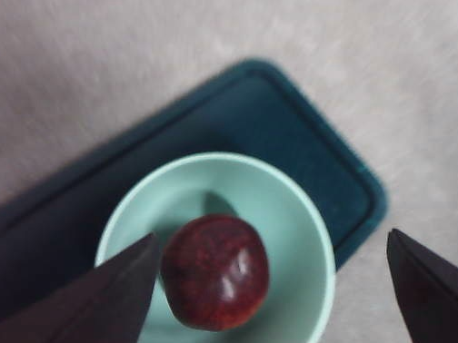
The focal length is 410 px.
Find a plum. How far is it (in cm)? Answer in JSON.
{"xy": [216, 272], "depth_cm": 20.4}
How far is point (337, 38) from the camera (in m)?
0.37
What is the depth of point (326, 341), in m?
0.27
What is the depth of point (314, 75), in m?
0.34
